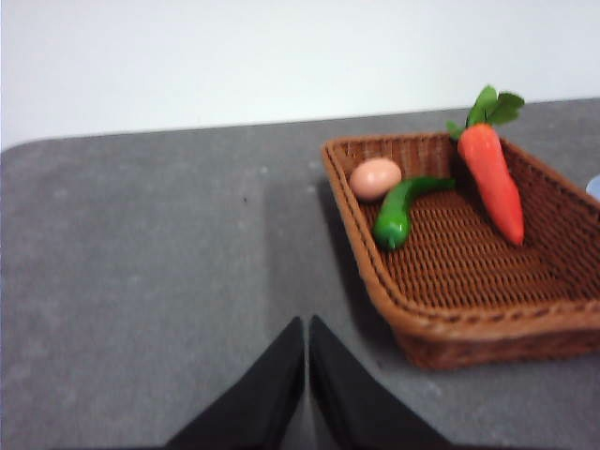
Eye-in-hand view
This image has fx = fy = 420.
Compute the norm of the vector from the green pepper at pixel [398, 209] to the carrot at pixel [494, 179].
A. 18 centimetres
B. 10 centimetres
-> B
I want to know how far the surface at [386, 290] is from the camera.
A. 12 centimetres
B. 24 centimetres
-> B
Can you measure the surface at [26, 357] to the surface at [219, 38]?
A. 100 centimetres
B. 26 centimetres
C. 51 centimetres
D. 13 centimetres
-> C
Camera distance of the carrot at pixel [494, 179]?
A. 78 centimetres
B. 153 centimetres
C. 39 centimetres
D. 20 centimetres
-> C
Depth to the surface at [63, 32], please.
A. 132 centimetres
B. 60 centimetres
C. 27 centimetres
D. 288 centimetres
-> B
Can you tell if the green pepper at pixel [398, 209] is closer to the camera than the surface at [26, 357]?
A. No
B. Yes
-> A
